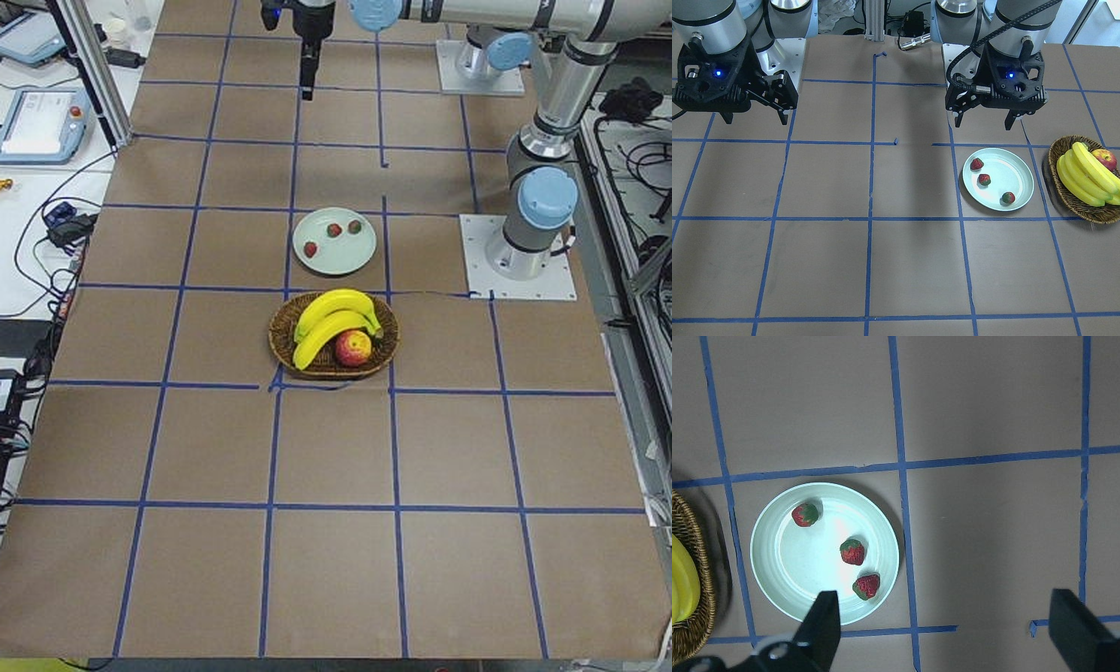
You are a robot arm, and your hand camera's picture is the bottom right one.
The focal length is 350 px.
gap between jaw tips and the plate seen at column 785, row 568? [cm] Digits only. 38.0
